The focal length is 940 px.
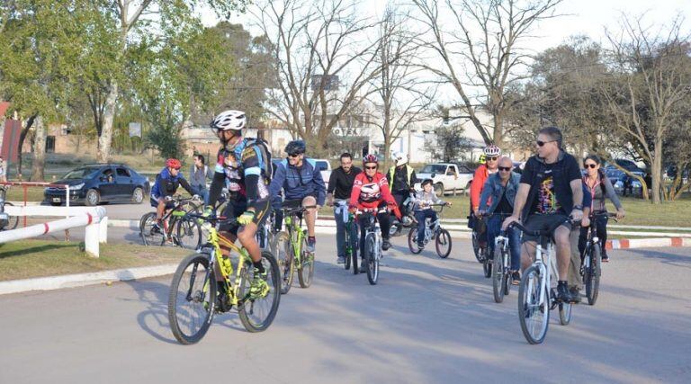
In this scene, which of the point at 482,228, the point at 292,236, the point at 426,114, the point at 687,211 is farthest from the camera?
the point at 426,114

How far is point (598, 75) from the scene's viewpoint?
3912 cm

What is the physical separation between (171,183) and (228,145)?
29.5 feet

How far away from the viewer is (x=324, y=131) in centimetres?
4738

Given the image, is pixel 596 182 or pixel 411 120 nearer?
pixel 596 182

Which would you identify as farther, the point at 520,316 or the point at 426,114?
the point at 426,114

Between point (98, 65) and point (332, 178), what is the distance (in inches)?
942

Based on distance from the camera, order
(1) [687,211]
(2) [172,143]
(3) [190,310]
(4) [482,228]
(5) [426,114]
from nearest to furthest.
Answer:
(3) [190,310], (4) [482,228], (1) [687,211], (5) [426,114], (2) [172,143]

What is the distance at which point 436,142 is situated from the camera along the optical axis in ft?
219

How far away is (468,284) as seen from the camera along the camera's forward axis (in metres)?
12.5

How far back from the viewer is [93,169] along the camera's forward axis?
107 ft

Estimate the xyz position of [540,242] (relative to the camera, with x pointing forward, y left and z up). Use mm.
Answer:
(8695, -1811, -468)

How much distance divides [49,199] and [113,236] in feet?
41.1

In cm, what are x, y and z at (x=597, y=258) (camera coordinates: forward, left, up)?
(1083, -292, -77)

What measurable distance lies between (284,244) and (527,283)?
3.99 metres

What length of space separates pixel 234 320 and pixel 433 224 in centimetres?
861

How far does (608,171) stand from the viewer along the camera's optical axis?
5447cm

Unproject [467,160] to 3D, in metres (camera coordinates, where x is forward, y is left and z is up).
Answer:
(64.44, -8.40, 2.17)

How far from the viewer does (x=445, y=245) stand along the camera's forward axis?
54.3ft

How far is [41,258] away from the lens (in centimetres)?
1191

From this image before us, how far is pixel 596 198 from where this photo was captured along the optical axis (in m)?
12.4

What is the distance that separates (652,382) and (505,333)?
211 cm

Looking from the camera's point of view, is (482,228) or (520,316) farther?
(482,228)
